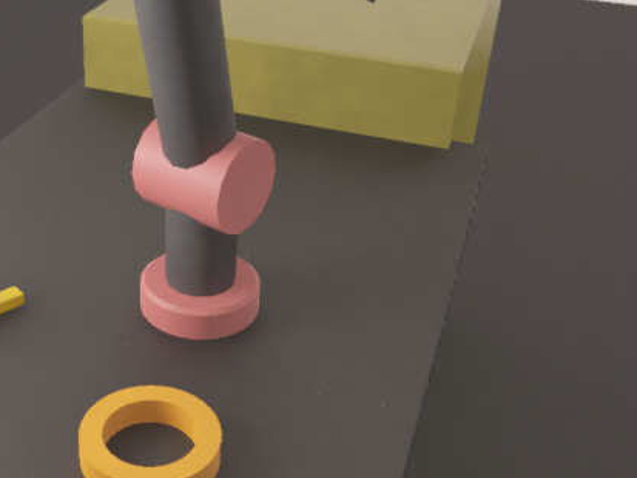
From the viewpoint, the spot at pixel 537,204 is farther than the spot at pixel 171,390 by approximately 2.1 metres.
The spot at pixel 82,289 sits 0.9 metres from the camera.
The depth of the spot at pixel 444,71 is 1.2 metres.
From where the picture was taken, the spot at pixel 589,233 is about 2.7 metres away.
